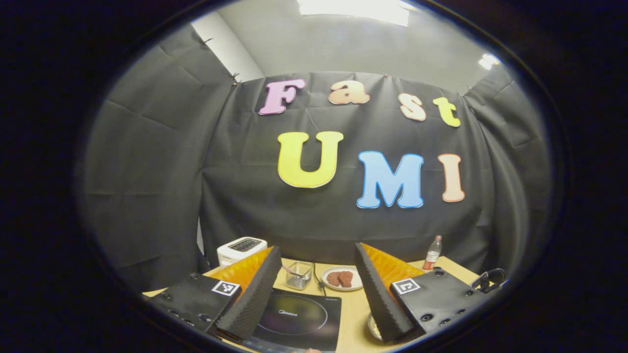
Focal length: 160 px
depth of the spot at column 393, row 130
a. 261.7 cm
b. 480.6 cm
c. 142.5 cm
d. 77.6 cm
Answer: d.
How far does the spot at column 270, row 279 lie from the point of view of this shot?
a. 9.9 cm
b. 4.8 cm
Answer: a.
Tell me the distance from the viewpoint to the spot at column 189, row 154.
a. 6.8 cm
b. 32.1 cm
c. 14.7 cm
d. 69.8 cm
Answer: d.
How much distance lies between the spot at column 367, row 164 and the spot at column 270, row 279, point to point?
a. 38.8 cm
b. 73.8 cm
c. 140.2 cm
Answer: b.
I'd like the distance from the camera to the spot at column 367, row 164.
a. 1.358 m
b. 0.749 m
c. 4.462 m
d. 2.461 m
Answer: b.
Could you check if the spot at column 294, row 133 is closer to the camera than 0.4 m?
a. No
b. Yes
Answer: a.
